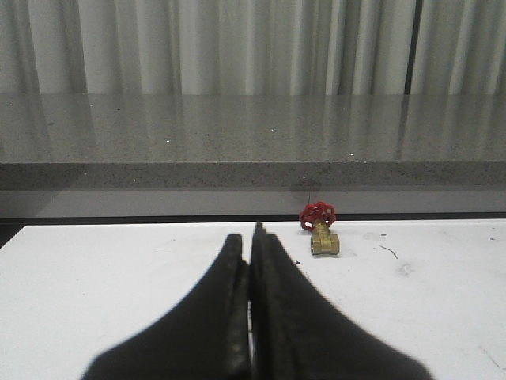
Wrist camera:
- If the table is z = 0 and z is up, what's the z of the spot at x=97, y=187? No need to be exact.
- 55 mm
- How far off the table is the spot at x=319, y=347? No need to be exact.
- 218 mm
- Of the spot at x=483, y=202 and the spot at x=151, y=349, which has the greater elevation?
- the spot at x=151, y=349
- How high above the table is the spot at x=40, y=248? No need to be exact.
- 0 mm
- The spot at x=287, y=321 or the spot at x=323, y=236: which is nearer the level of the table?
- the spot at x=323, y=236
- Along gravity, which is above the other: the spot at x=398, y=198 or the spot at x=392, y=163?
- the spot at x=392, y=163
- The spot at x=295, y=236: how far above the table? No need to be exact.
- 0 mm
